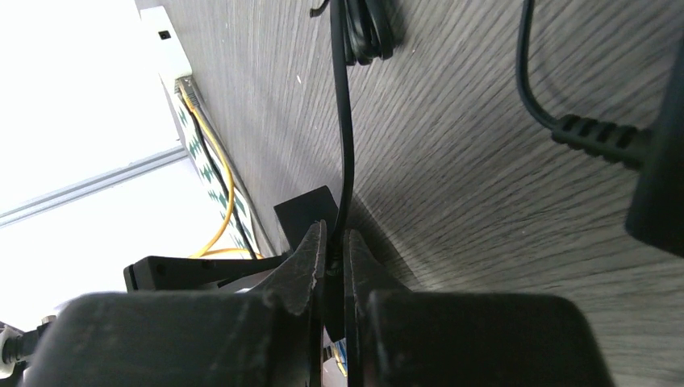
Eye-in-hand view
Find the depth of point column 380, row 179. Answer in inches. 5.6 in
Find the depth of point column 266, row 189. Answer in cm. 32.1 cm
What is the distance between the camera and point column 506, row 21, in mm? 73 mm
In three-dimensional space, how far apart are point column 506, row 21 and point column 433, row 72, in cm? 2.5 cm
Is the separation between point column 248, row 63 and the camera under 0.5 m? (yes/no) Yes
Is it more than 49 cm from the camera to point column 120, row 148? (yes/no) Yes
